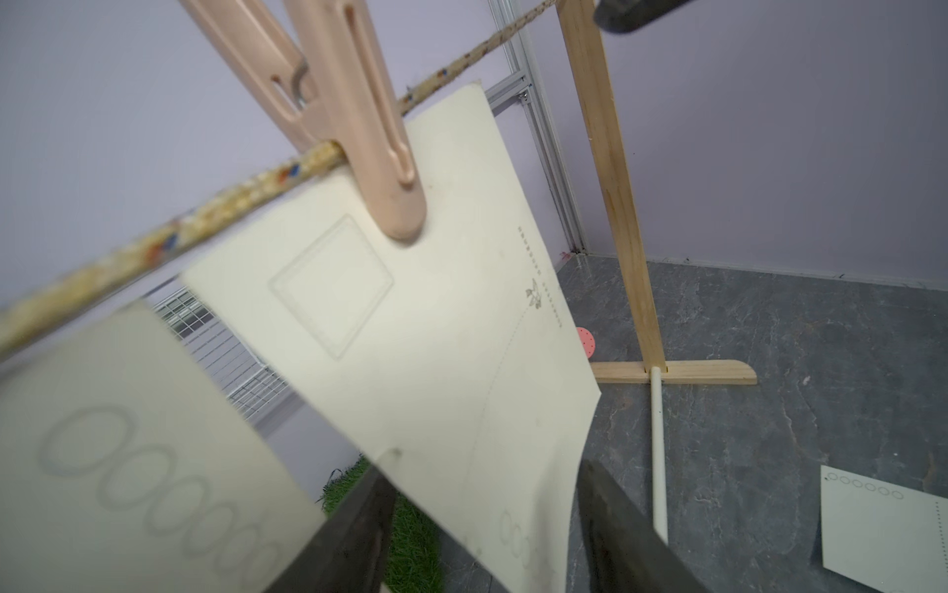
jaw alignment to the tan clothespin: left: 0.026 metres, then up: 0.088 metres
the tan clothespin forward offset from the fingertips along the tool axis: 0.013 metres
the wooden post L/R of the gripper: right
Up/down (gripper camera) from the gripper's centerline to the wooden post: up
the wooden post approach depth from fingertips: 0.243 metres
